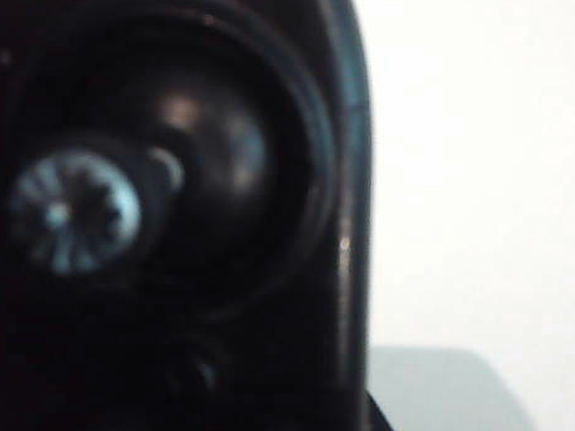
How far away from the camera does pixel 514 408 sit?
0.346 ft

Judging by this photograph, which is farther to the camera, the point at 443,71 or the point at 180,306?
the point at 443,71

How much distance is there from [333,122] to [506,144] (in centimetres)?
5.3

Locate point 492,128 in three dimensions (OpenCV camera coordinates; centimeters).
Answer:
(3.4, -1.4, 9.2)

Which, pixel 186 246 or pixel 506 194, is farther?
pixel 506 194

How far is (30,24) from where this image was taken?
0.055m

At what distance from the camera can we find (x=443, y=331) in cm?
10.2

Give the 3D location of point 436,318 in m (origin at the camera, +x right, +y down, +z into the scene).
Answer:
(0.027, 0.018, 0.102)

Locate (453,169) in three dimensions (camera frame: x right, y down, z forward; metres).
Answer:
(0.028, -0.008, 0.094)

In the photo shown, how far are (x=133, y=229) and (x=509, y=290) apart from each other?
0.074 m

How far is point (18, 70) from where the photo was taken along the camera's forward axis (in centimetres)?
5.6

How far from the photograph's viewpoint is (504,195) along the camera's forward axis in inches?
3.74

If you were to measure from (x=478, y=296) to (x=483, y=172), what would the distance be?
0.022 meters

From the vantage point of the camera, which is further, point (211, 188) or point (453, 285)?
point (453, 285)

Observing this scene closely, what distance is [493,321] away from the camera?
0.101 metres

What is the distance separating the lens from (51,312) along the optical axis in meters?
0.061

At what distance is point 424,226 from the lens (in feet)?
0.320

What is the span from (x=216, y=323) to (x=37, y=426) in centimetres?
2.5

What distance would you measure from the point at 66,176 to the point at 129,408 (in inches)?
1.06

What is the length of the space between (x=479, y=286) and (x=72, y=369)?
68 millimetres

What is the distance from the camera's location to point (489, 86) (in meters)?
0.090
